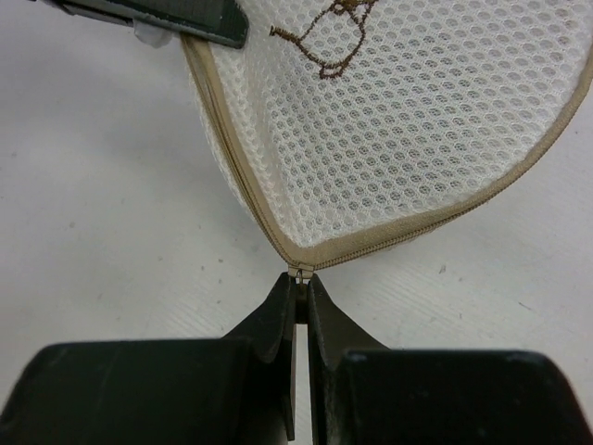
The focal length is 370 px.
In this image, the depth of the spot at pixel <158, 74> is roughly 13.0 inches.
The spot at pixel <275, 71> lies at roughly 5.2 inches from the camera.
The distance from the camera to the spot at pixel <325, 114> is 4.9 inches.
